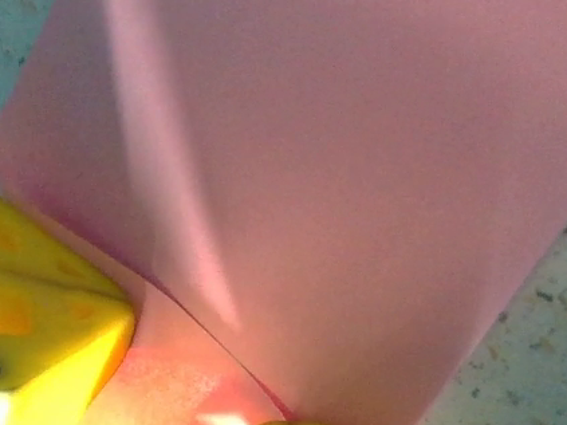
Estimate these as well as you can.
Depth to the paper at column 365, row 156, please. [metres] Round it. 0.08
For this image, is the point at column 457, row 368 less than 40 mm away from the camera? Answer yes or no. no
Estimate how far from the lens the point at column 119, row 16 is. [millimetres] 100
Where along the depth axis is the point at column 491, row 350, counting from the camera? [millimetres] 79
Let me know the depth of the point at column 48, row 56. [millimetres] 106
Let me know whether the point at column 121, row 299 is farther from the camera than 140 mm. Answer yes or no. no
